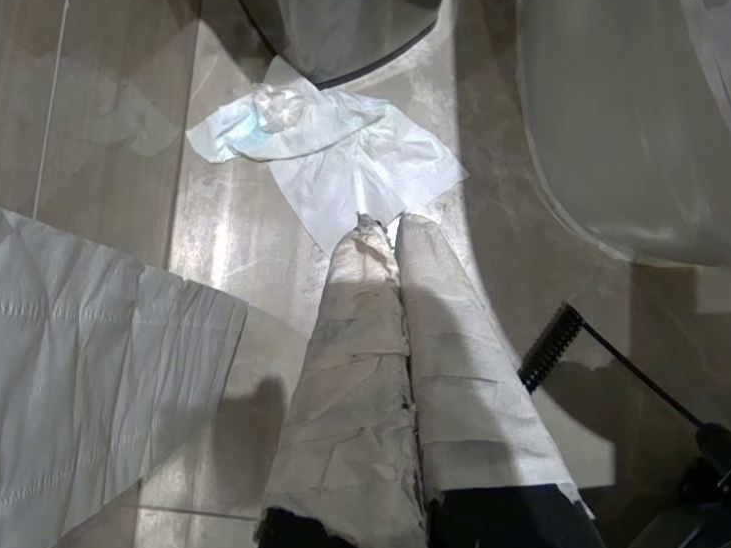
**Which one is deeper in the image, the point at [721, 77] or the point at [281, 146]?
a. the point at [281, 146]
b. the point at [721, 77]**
a

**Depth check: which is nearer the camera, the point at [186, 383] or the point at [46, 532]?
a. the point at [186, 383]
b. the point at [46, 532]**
b

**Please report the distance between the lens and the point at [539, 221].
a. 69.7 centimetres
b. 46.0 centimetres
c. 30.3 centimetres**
a

